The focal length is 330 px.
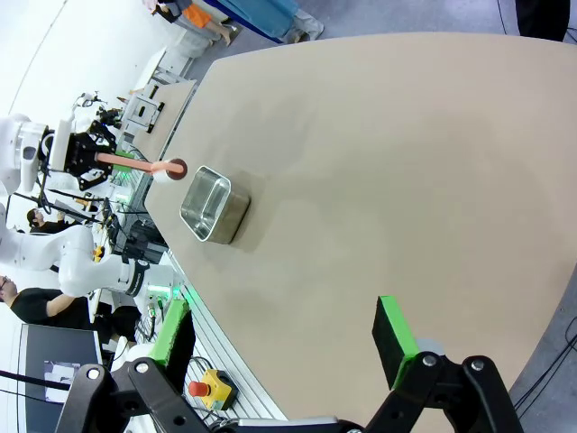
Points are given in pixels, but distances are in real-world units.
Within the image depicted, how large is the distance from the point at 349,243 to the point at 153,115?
7.847ft

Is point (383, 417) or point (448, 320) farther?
point (448, 320)

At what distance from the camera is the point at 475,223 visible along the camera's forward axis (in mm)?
310

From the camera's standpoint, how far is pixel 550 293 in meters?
0.231

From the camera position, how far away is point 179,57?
504.3cm

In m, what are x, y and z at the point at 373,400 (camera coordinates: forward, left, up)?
(0.327, -0.096, -0.203)

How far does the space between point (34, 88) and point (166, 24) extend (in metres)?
2.418

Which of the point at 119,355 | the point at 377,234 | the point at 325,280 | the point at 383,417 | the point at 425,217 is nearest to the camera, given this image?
the point at 383,417

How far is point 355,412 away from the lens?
0.337 m

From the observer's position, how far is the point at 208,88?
1.029 m

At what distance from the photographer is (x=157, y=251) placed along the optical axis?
7.954ft

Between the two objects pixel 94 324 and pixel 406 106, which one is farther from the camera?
pixel 94 324

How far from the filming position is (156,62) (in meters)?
3.757

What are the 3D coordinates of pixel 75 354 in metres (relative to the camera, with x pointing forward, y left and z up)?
(1.031, 0.849, -0.520)

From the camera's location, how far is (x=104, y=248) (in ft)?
6.756

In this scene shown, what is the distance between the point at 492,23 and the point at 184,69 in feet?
17.201

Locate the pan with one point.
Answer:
(212, 207)

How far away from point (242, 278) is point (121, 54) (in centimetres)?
534.2
